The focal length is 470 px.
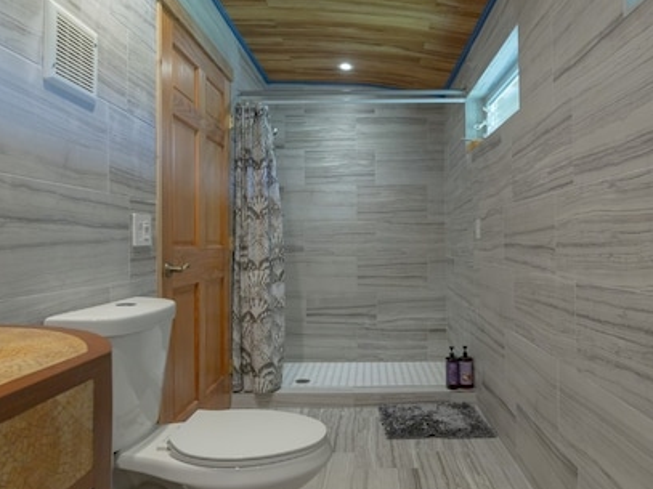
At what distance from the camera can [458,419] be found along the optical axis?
2631 mm

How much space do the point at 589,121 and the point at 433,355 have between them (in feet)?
9.29

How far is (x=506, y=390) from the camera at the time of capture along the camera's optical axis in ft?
7.24

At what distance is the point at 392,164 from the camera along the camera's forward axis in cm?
387

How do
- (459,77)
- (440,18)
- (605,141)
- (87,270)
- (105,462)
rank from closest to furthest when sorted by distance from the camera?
(105,462)
(605,141)
(87,270)
(440,18)
(459,77)

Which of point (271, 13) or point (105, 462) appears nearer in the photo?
point (105, 462)

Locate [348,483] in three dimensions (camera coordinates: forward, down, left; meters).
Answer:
(2.04, 1.04, -0.11)

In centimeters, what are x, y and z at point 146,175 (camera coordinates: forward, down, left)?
(185, -26, 67)

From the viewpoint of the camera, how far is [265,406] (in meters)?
2.98

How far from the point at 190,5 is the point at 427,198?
7.52 ft

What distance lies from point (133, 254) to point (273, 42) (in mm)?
1894

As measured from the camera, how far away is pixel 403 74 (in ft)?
11.4

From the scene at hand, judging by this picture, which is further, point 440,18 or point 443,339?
point 443,339

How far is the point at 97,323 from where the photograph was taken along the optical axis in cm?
127

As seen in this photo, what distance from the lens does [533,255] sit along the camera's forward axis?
182cm

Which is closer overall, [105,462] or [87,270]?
[105,462]

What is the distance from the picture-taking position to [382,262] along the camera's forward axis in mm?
3887

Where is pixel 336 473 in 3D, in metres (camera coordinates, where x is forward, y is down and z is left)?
(2.13, 1.04, -0.05)

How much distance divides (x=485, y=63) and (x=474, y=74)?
27cm

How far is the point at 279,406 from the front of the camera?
298 centimetres

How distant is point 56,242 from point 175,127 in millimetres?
975

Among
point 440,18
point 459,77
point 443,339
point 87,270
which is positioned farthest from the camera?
point 443,339

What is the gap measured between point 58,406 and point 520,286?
176cm
